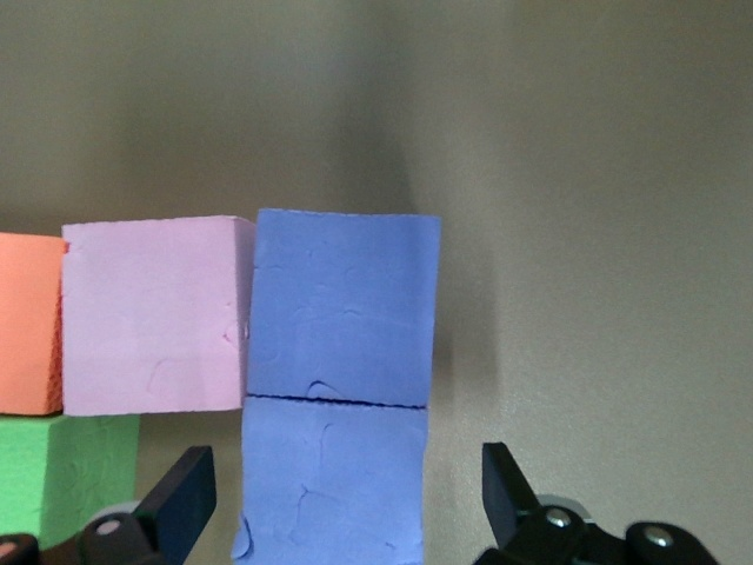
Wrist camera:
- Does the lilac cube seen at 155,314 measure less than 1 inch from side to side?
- no
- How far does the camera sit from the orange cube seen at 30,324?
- It's roughly 5.9 inches from the lens.
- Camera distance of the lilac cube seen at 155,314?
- Maybe 5.8 inches.
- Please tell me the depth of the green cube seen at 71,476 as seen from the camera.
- The depth is 6.3 inches.
